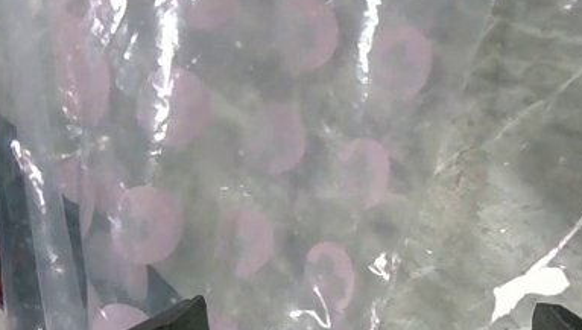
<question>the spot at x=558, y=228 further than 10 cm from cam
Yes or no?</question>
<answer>yes</answer>
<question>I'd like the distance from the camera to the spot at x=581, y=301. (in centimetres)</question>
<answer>21.6 cm</answer>
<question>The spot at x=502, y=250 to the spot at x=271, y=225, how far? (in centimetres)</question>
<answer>10.1 cm</answer>
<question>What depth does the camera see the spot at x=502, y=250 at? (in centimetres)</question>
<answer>23.0 cm</answer>
